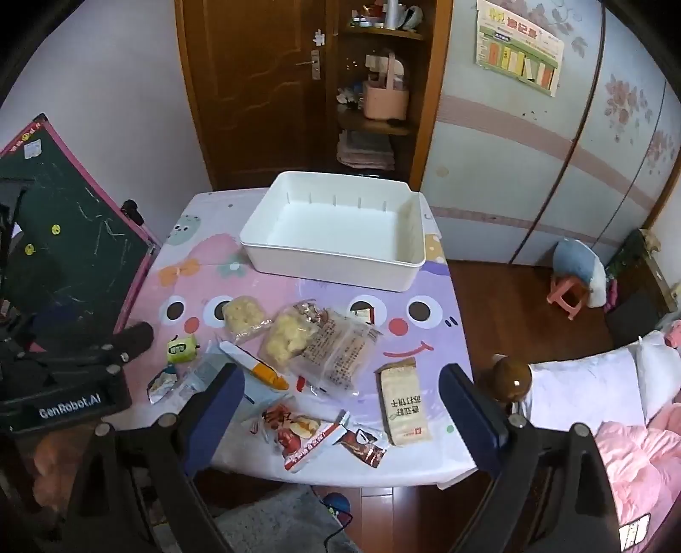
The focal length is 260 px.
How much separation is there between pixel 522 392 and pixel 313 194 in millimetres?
710

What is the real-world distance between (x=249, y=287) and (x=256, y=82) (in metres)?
1.357

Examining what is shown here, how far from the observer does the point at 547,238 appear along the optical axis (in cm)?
128.9

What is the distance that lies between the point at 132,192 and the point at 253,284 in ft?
3.633

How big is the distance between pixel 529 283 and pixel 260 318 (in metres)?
1.829

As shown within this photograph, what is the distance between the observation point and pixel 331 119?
2.893 ft

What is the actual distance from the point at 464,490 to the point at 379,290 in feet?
3.288

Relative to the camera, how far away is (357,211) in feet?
1.902

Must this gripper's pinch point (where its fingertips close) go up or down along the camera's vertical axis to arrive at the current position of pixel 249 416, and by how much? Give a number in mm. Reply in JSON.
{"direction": "down", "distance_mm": 123}

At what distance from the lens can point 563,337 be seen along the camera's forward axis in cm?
125.7

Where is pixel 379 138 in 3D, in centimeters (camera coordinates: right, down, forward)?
(20.6, -84.6, 123.3)

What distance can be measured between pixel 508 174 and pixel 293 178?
1026 mm

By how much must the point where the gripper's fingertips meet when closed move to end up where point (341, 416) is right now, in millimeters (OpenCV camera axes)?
(-1, 134, 205)

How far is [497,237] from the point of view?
4.278 feet

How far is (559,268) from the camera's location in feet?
3.814

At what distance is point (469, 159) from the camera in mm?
903

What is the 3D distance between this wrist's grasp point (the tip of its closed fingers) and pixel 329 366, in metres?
0.189

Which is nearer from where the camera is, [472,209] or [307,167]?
[472,209]

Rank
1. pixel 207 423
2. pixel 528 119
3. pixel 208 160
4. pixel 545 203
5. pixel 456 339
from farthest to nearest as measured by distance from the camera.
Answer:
pixel 208 160 > pixel 545 203 > pixel 528 119 > pixel 456 339 > pixel 207 423

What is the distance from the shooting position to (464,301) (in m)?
1.331

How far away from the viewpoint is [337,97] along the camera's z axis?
999 mm

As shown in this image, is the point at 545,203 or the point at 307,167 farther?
the point at 307,167

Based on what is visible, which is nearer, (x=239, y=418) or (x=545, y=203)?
(x=239, y=418)

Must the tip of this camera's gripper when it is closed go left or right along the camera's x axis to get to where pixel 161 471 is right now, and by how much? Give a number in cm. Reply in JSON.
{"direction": "left", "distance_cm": 5.2}

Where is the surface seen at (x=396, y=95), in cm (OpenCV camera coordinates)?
(22.0, -79.2, 80.8)

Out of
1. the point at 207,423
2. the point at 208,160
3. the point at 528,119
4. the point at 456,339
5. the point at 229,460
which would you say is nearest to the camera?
the point at 207,423

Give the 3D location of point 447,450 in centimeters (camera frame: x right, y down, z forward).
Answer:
(15.8, 23.3, 31.2)
